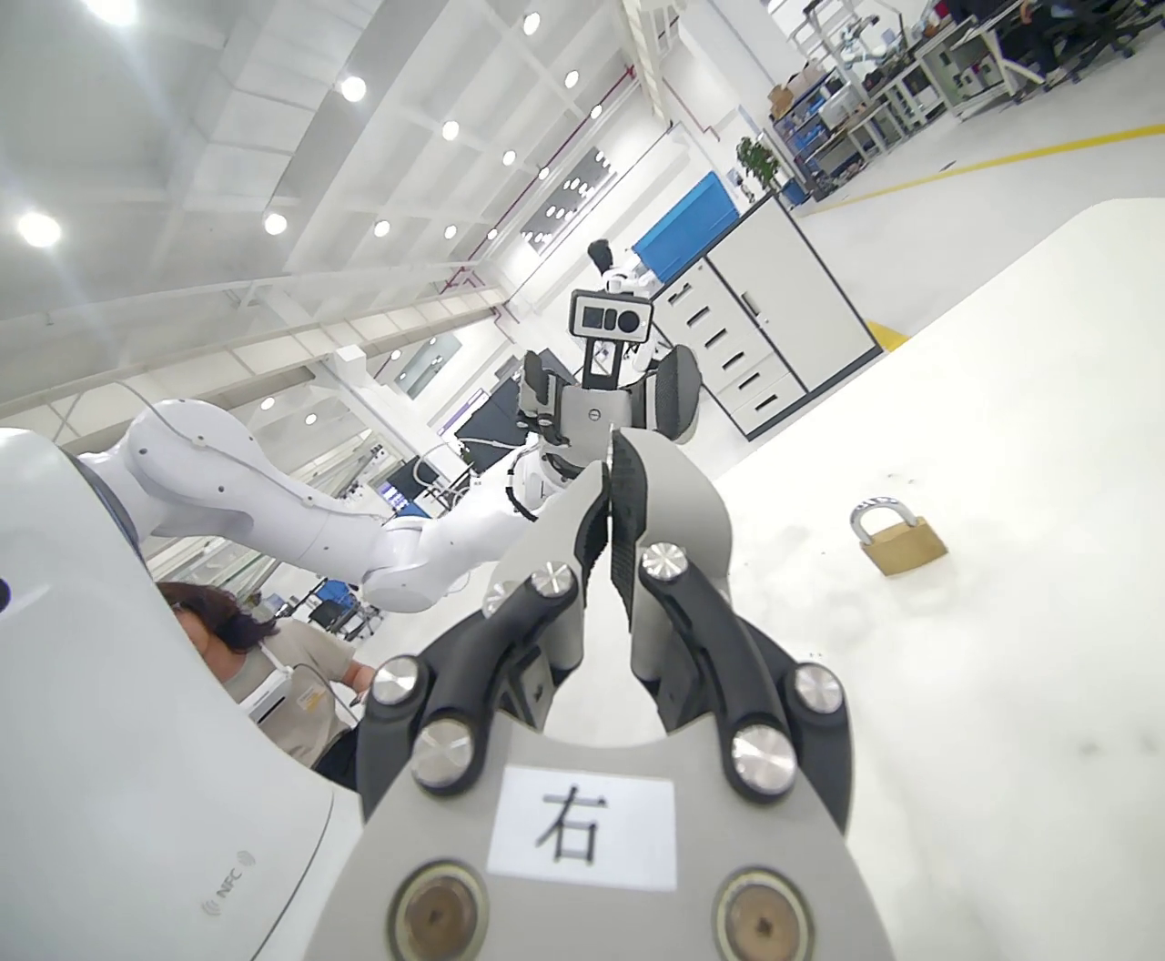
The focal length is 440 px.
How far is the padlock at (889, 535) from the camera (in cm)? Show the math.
Real size ≈ 4.3 cm
Endpoints: (862, 550), (923, 518)
Size in pixels = √((923 - 862)² + (550 - 518)²) = 69 px
Depth = focal length × real size / size in pixels = 440 × 4.3 / 69 = 27.4 cm
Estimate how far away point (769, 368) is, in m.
1.693
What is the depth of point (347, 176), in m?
3.749
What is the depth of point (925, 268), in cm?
208.9
